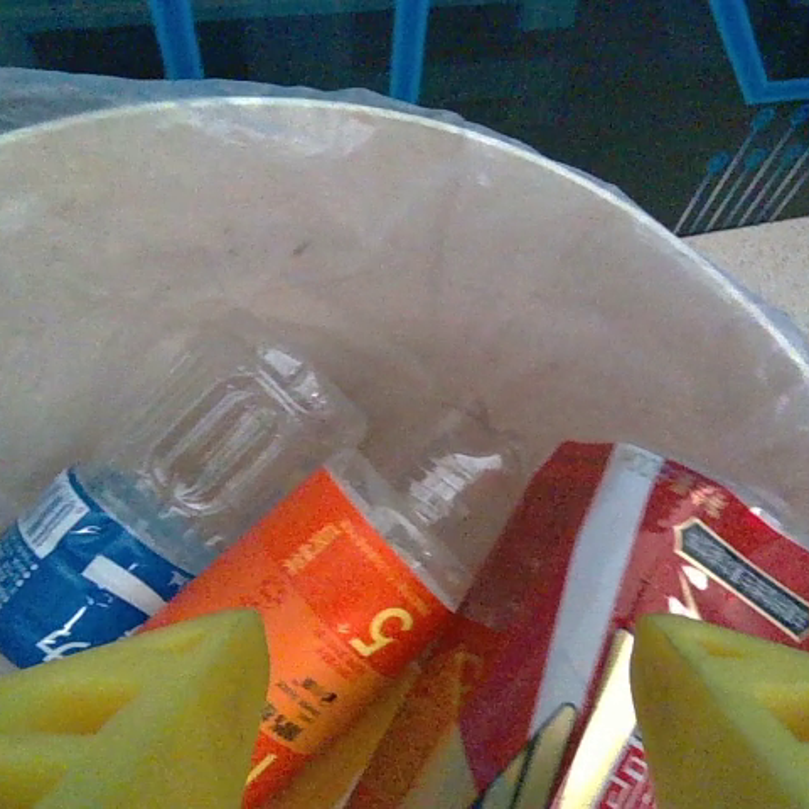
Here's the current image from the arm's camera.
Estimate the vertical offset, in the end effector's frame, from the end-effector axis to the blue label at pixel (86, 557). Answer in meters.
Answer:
0.048 meters down.
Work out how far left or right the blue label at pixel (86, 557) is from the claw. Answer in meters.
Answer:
0.101 meters to the left.
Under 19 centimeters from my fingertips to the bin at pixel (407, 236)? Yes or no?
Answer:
Yes.
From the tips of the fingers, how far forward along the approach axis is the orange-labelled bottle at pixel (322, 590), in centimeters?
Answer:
5.4 centimeters.
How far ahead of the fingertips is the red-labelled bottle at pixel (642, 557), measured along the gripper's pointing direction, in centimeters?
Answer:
4.3 centimeters.
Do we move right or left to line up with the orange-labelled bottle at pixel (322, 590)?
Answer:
Left.
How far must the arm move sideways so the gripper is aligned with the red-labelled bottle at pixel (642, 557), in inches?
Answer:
1.6 inches to the right.
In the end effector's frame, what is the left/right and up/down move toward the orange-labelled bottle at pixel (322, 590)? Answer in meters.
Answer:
0.031 meters to the left, then 0.040 meters down.
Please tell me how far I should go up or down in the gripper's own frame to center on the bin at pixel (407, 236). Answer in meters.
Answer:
0.027 meters up.
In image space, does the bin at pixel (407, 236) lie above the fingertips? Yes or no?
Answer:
Yes.
